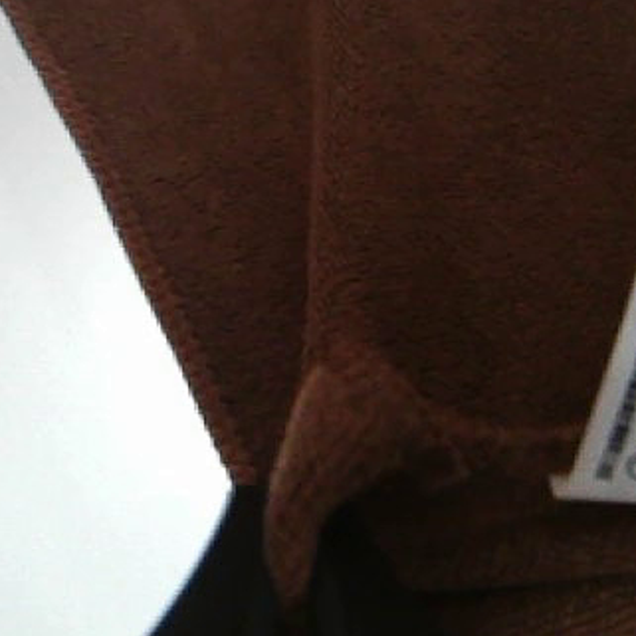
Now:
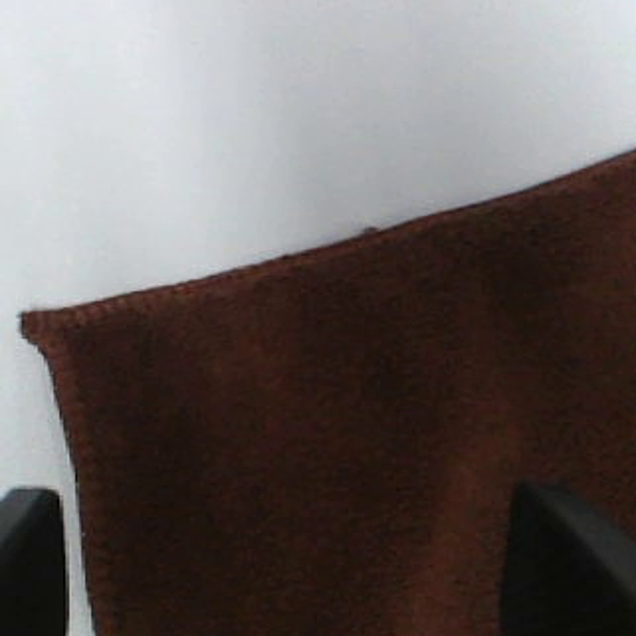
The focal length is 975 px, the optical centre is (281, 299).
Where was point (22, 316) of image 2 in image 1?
out of view
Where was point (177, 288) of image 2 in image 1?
out of view
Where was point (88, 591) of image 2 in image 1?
out of view
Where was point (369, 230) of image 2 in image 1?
out of view
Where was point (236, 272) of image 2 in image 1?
out of view
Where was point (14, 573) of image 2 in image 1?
on the gripper
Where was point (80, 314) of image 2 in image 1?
out of view
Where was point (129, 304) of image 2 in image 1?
out of view
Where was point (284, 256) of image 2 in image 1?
out of view
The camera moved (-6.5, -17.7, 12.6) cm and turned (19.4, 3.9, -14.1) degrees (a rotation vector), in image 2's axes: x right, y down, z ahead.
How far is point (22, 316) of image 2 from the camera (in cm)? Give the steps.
Match in image 1: out of view, so can't triangulate
Depth ≈ 20.1 cm
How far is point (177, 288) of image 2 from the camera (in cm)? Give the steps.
Match in image 1: out of view, so can't triangulate
Depth ≈ 20.1 cm
